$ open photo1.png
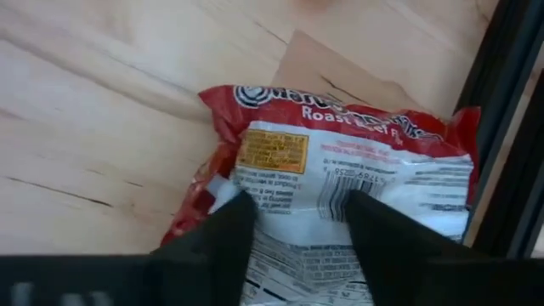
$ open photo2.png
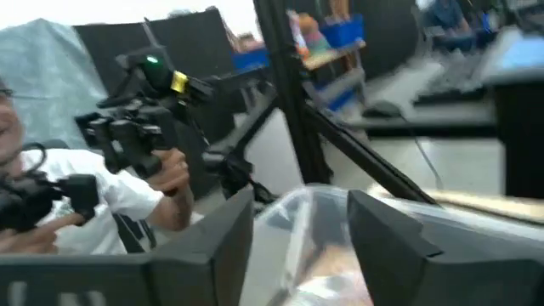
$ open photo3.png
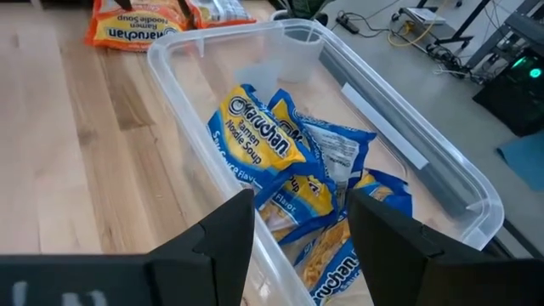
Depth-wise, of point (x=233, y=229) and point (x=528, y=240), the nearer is point (x=233, y=229).
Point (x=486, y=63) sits 2792 mm from the camera.
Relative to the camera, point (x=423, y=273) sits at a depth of 60 mm.
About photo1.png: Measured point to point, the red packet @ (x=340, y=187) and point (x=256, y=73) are 62 mm apart.
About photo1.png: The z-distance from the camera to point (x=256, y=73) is 123 mm.
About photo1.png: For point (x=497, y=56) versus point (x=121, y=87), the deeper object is point (x=497, y=56).
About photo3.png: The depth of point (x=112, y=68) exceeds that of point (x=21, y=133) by 91 mm.
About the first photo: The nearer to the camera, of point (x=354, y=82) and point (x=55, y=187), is point (x=55, y=187).
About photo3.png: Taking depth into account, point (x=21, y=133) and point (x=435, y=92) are 2699 mm apart.
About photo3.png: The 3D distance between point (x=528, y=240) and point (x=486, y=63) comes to 1988 mm.
